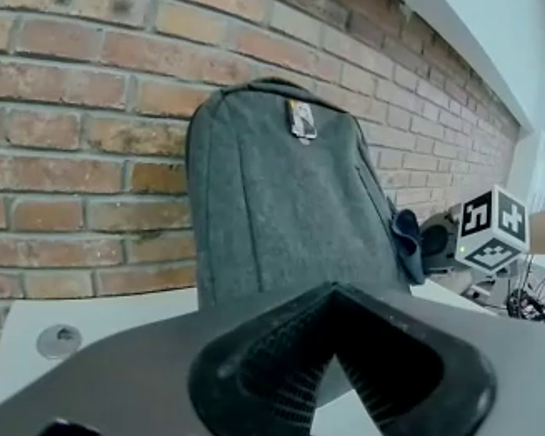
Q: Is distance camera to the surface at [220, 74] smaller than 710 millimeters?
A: Yes.
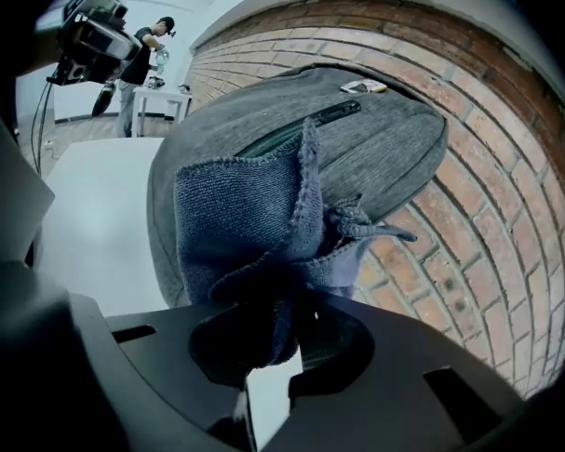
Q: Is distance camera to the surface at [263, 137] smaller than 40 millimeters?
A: No.
